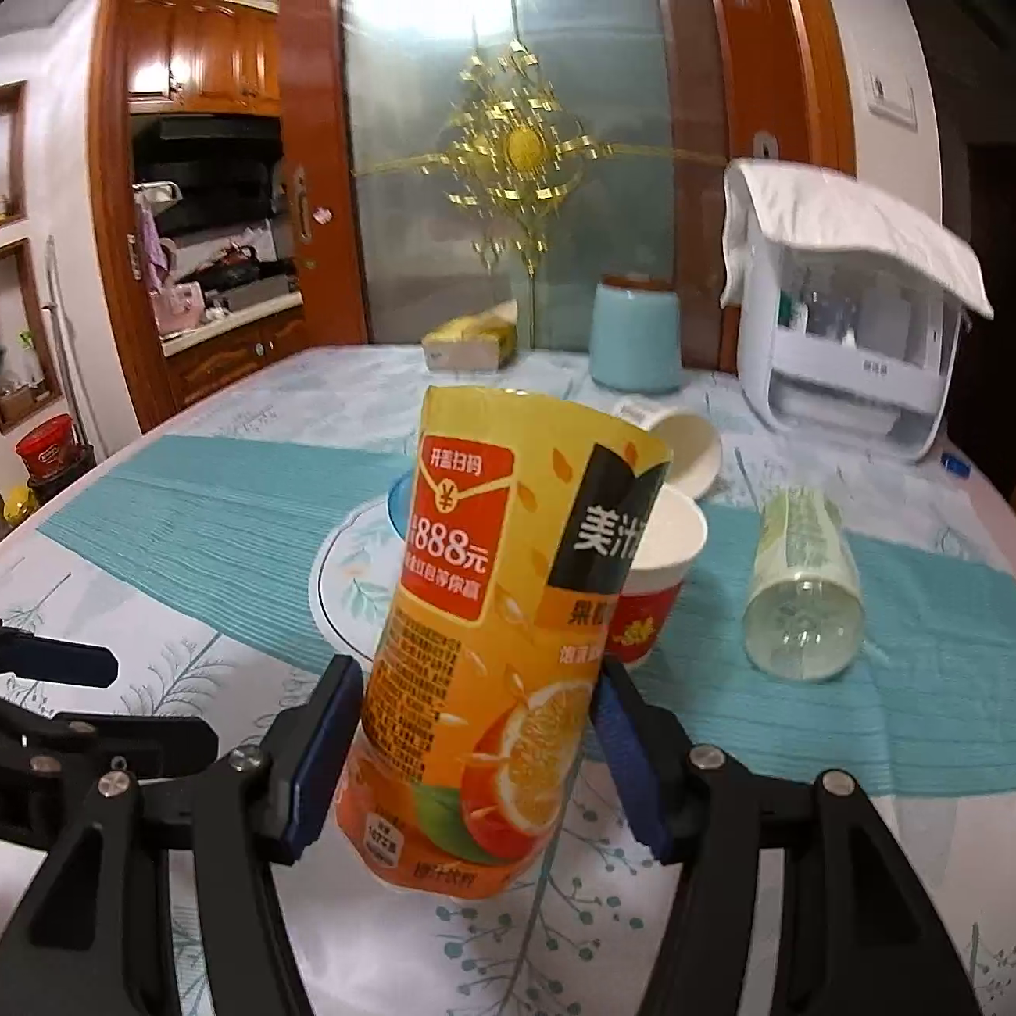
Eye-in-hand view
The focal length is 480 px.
If I pad the canvas so the red paper cup located at (x=674, y=538) ends up centred, which side needs the extra padding, left or right?
1: right
2: left
1
Imagine walking toward the camera from a point far beyond both objects along its line of sight. Which would you reach first, the orange juice bottle-shaped cup located at (x=531, y=491) or the red paper cup located at (x=674, y=538)?
1: the red paper cup
2: the orange juice bottle-shaped cup
1
